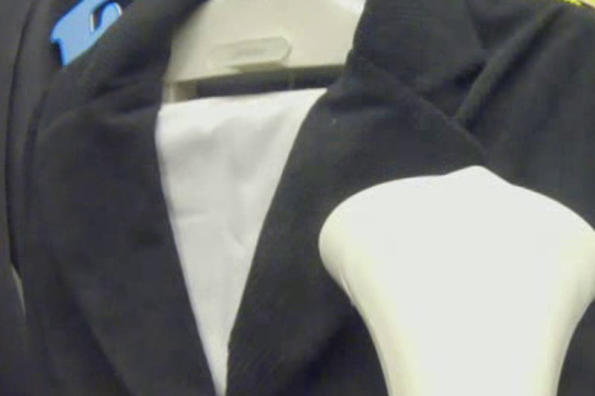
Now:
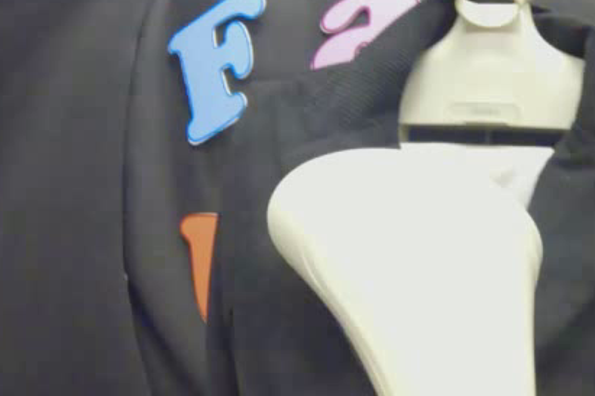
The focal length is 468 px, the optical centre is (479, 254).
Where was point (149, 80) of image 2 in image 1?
[32, 71]
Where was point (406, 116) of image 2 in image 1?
[175, 73]
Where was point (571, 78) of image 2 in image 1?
[359, 1]
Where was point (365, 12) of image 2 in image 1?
out of view
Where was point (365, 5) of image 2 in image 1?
out of view
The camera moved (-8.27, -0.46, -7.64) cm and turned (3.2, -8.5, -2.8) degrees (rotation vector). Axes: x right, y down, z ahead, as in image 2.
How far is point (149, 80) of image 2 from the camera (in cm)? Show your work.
In image 1: (32, 71)
Lens distortion: too large to triangulate
Depth by eye ≈ 74.1 cm
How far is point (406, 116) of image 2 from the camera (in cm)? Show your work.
In image 1: (175, 73)
Lens distortion: too large to triangulate
Depth by eye ≈ 29.7 cm
